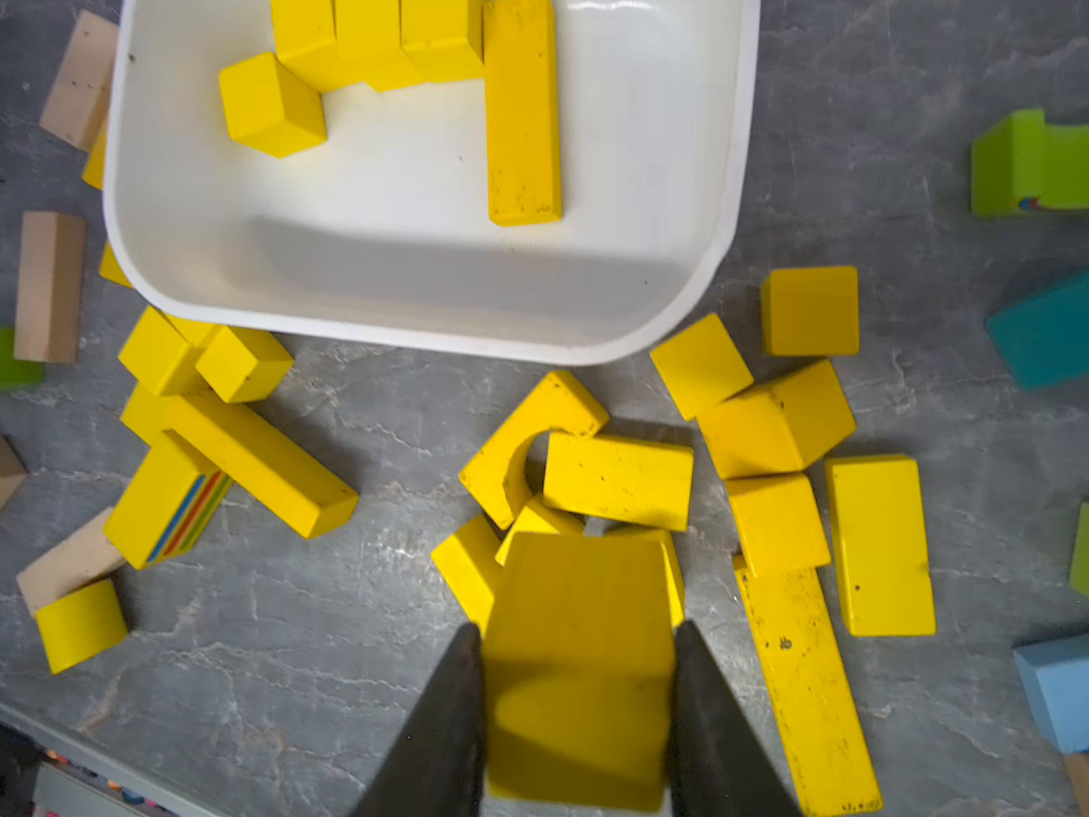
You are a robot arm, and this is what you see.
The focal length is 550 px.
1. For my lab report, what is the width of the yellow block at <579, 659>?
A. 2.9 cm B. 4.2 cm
A.
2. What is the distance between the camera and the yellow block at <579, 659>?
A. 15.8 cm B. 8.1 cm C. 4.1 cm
B.
